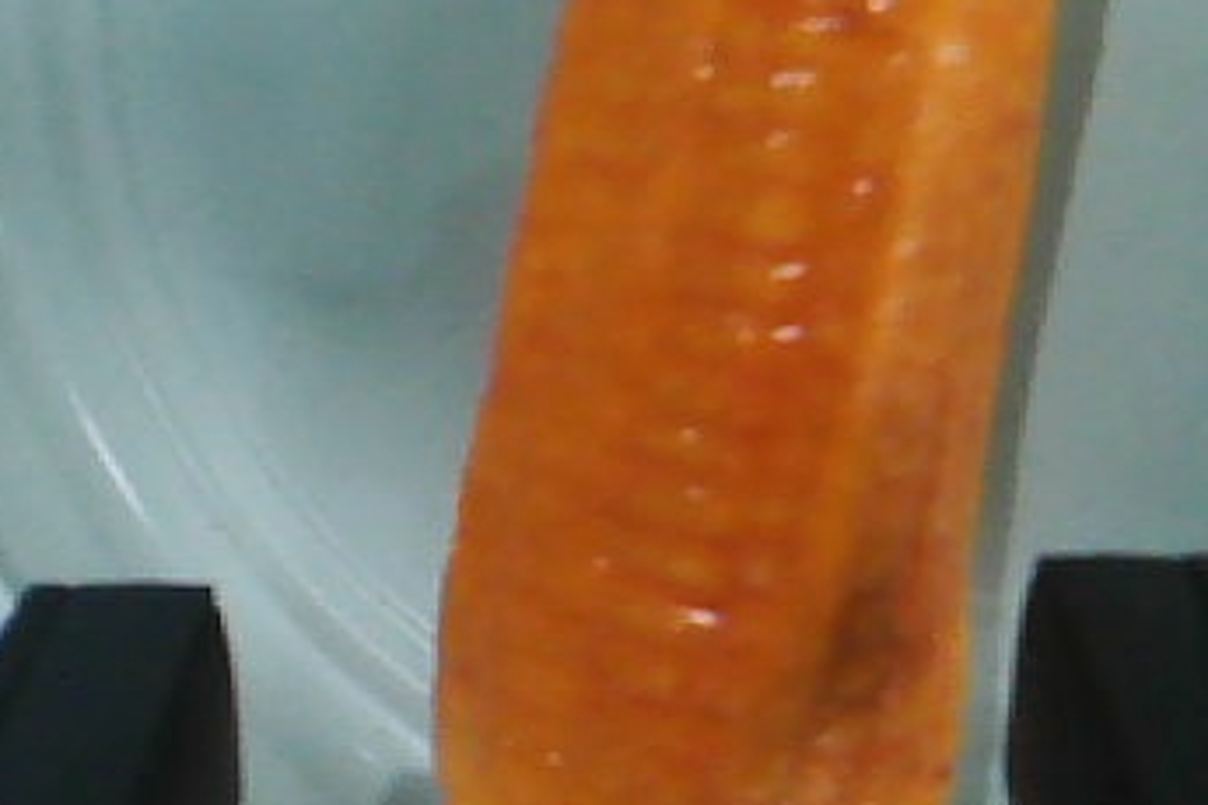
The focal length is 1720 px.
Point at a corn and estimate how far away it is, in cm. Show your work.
Location: (719, 498)
Opposite edges: (533, 177), (1018, 247)
Size in the image = √((1018 - 533)² + (247 - 177)²) = 490 px
Physical size ≈ 3.7 cm
Distance = focal length × physical size / size in the image = 1720 × 3.7 / 490 = 13.0 cm
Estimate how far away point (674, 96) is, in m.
0.125
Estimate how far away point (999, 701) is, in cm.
15.7
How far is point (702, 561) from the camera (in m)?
0.125
